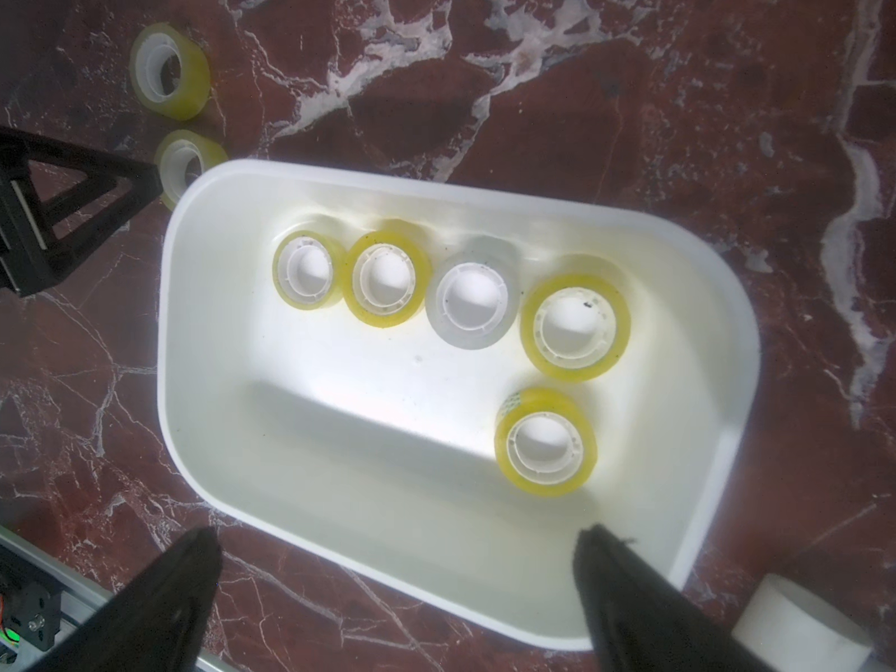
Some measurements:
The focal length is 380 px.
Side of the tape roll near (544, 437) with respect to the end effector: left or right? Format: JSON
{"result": "right"}
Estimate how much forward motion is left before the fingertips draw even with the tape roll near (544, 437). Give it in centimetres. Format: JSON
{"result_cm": 9.8}
